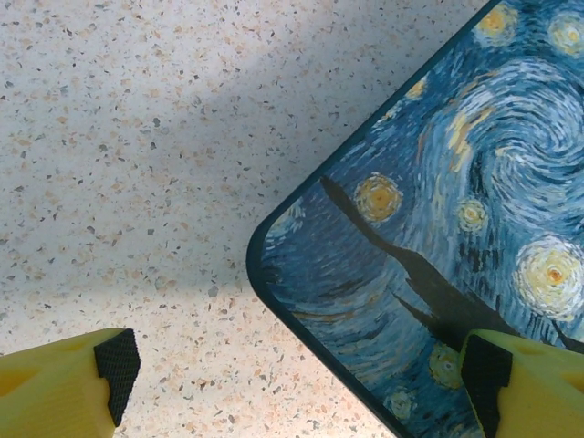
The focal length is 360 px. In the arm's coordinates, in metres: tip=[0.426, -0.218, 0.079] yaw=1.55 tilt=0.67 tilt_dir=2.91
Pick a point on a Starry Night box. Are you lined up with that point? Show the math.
Starry Night box: pixel (436, 230)
Going straight down, the gripper lands at: (273, 321)
Offset right in the image ≈ 0.038 m
Offset up in the image ≈ 0.032 m
Image right, in the arm's axes = (cos(yaw), sin(yaw)) = (cos(1.55), sin(1.55)) = (0.021, 1.000)
Image up, in the arm's axes = (-sin(yaw), cos(yaw)) = (-1.000, 0.021)
Move = offset right × image right + offset up × image up = 0.038 × (0.021, 1.000) + 0.032 × (-1.000, 0.021) = (-0.031, 0.039) m
New position = tip + move = (0.426, -0.218) + (-0.031, 0.039) = (0.395, -0.179) m
Distance to move = √((-0.031)² + 0.039²) = 0.050 m
Lined up (within 0.02 m)? 0.050 ≥ 0.02, so no
